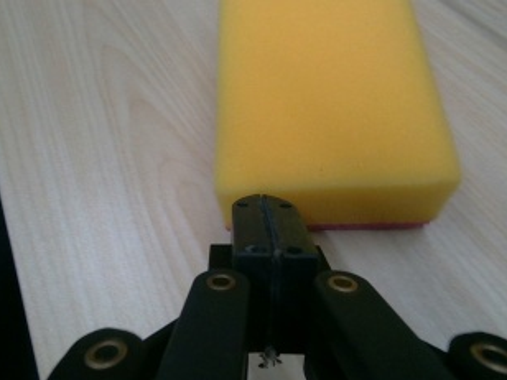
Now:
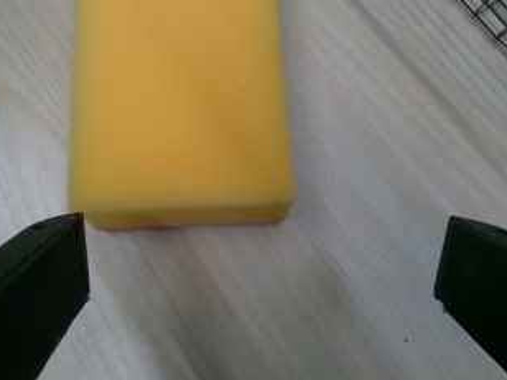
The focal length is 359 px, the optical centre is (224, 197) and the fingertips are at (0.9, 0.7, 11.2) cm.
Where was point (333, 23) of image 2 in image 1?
[455, 42]
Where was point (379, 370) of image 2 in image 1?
out of view
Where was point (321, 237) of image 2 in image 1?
[463, 250]
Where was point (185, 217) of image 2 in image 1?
[331, 210]
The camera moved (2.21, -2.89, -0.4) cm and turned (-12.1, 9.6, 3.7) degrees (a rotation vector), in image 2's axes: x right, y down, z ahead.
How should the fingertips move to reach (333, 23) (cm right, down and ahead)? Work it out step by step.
In image 1: (455, 42)
Lens distortion: small
Corrected for the turn = (455, 42) rotated by (12.1, -9.6, -3.7) degrees = (387, -53)
Shift in y = -53 − 23 = -76 px
Pixels from centre = -53 − 197 = -250 px
Depth = (focal length × move down − pixels from centre × move ahead) / shift = (359 × (-2.89) − (-250) × (-0.4)) / (-76) = (-1037.51 − 100) / (-76) = -1137.51 / (-76) = 15.0 cm
Right of the camera = (x − centre x) × depth / focal length = (333 − 224) × 15.0 / 359 = 4.6 cm
Down from the camera = (y − centre y) × depth / focal length = (23 − 197) × 15.0 / 359 = -7.3 cm
From the fingertips = (right, down, depth) − fingertips = (4.6, -7.3, 15.0) − (0.9, 0.7, 11.2) = (3.7, -8.0, 3.8) cm
If I closed now, would that point be between the fingertips? no
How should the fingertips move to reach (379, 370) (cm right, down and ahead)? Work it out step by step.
In image 1: out of view, so can't triangulate
Depth ≈ 12.4 cm
Right of the camera = (x − centre x) × depth / focal length = (379 − 224) × 12.4 / 359 = 5.4 cm
Down from the camera = (y − centre y) × depth / focal length = (370 − 197) × 12.4 / 359 = 6.0 cm
From the fingertips = (right, down, depth) − fingertips = (5.4, 6.0, 12.4) − (0.9, 0.7, 11.2) = (4.5, 5.3, 1.2) cm
If I closed now, would that point be between the fingertips? no
